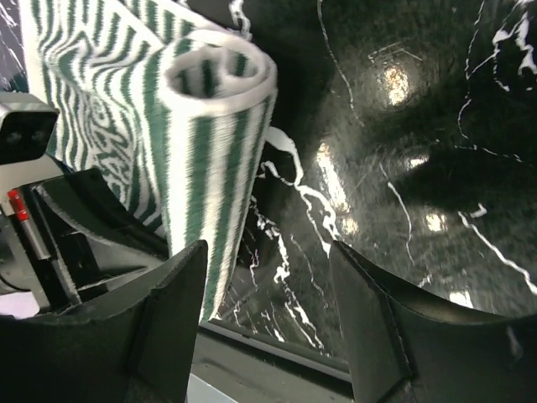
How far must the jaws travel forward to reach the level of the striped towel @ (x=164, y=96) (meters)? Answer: Roughly 0.036 m ahead of the tips.
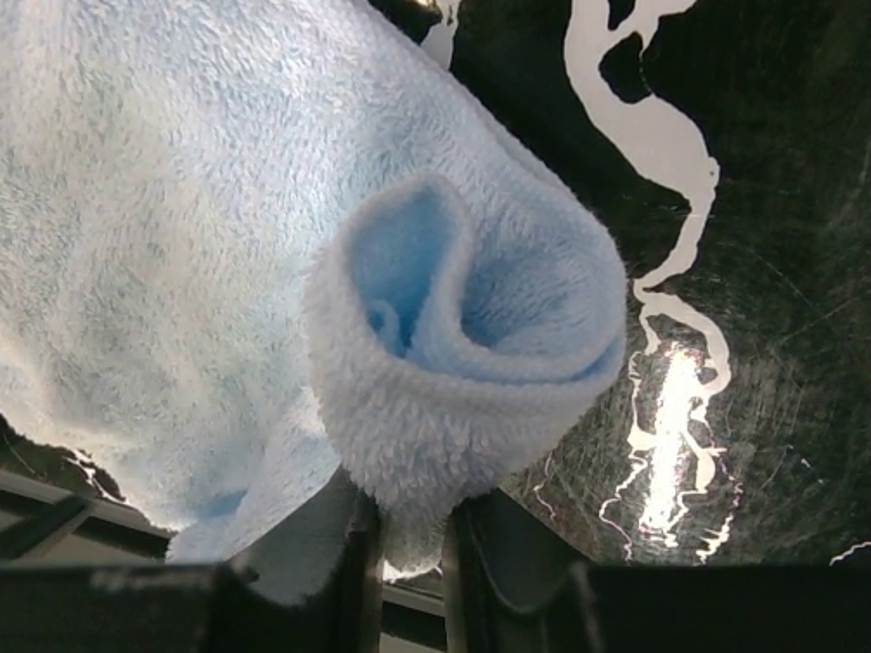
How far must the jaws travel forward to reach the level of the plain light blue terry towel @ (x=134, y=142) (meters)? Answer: Roughly 0.034 m ahead of the tips.
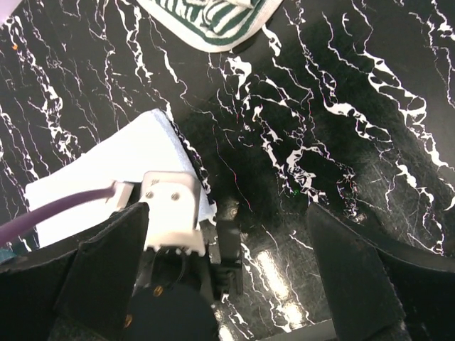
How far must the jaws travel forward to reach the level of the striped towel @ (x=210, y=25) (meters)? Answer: Roughly 0.289 m ahead of the tips.
